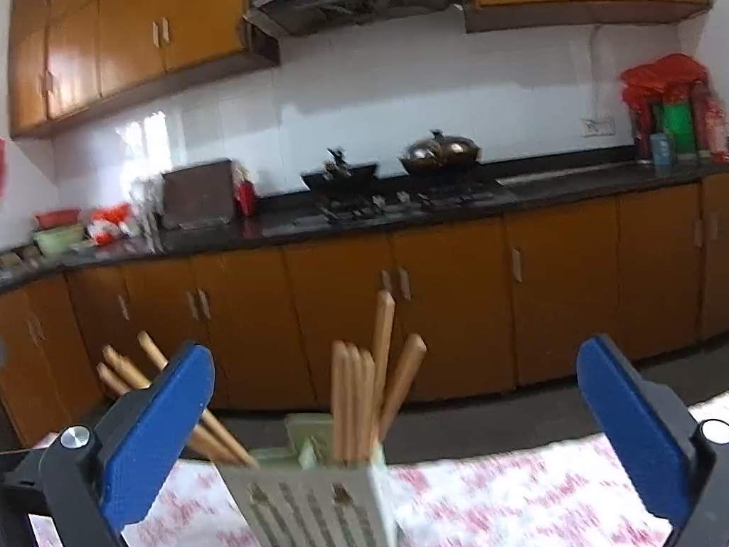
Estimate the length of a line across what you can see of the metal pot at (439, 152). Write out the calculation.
Real size ≈ 26.6 cm
Opposite edges: (405, 153), (478, 146)
Apparent size = √((478 - 405)² + (153 - 146)²) = 73 px
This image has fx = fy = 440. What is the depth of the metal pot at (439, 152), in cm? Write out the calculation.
Distance = focal length × real size / apparent size = 440 × 26.6 / 73 = 160.3 cm
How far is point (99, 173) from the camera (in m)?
2.018
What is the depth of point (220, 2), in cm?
149.2
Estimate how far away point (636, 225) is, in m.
1.326
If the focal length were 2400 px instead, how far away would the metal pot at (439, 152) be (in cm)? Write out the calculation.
Distance = focal length × real size / apparent size = 2400 × 26.6 / 73 = 874.5 cm
